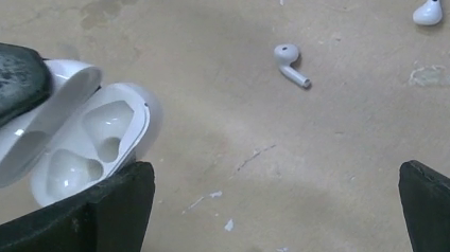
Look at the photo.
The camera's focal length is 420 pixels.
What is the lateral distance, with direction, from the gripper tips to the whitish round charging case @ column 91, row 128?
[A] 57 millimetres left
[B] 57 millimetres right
A
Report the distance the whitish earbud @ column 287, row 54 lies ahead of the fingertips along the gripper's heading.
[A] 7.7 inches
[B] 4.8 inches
B
